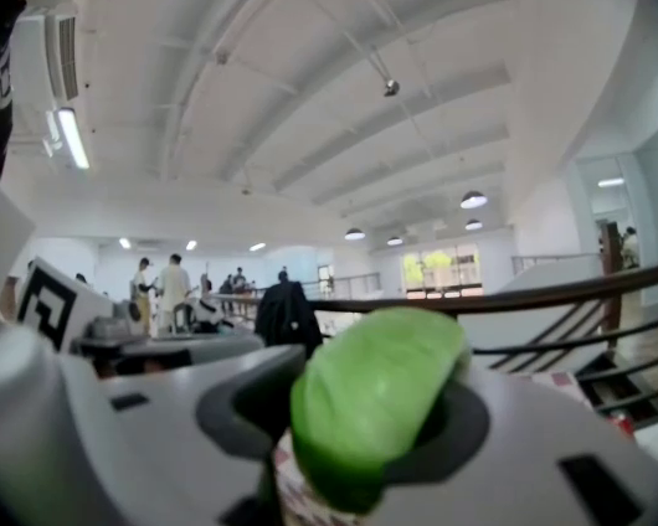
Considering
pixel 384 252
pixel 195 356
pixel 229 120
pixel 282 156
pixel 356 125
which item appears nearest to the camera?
pixel 195 356

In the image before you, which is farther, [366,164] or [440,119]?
[366,164]

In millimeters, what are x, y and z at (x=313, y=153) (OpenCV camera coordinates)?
(-342, -2306, 3579)

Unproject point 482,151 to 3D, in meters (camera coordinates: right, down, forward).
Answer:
(3.243, -2.371, 2.895)

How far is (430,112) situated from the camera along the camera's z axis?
2.291m

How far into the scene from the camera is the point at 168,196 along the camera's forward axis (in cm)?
335.0

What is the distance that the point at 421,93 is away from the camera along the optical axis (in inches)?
80.61

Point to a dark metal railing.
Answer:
[632,280]

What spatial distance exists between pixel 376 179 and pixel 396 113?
1.855 meters

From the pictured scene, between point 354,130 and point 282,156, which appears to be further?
point 282,156

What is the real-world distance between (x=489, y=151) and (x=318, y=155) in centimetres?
375.3

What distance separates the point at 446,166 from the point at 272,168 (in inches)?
158.11

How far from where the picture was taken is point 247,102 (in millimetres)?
2054

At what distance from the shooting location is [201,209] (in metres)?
3.856

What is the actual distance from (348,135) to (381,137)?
0.644 meters

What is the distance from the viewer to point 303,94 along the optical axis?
2000 mm

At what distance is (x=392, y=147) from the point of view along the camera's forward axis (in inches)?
131.53

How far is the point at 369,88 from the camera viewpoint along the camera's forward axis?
80.96 inches
